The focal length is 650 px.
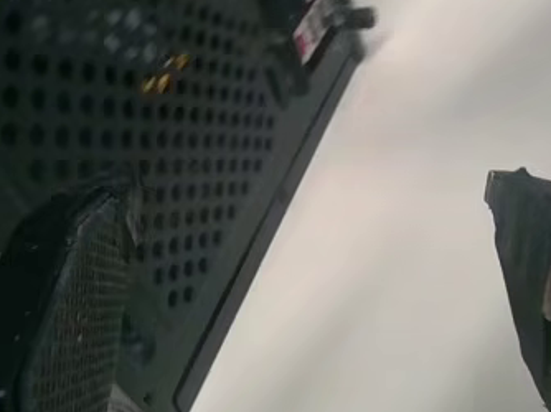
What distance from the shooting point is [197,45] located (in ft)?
0.623

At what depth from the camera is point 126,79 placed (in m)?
0.167

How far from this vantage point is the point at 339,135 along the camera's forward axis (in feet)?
0.892

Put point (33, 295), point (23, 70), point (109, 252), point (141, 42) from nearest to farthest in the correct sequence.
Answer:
point (33, 295), point (109, 252), point (23, 70), point (141, 42)

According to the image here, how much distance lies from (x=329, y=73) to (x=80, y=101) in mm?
145

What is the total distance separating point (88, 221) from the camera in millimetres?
82

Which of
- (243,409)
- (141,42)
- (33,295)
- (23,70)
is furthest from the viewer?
(243,409)

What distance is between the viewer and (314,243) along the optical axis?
0.779 feet

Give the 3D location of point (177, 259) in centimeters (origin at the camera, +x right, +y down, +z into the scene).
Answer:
(-2.9, 1.6, 19.5)

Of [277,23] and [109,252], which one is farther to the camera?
[277,23]

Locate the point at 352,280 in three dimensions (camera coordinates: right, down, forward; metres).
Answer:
(0.025, 0.025, 0.221)

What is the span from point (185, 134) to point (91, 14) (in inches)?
1.98

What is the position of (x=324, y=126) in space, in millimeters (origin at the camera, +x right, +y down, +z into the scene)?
(20, -34, 275)

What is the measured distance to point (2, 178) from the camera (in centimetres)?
13.5

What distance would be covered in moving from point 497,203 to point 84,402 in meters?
0.066

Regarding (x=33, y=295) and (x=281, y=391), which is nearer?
(x=33, y=295)

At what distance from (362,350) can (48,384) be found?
0.479ft

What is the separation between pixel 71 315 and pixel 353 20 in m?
0.239

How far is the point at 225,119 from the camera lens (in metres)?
0.209

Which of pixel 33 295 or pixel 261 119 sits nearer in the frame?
pixel 33 295

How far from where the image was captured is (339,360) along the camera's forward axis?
0.202 metres

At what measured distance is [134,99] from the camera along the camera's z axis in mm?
169

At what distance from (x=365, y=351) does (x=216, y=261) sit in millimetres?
54
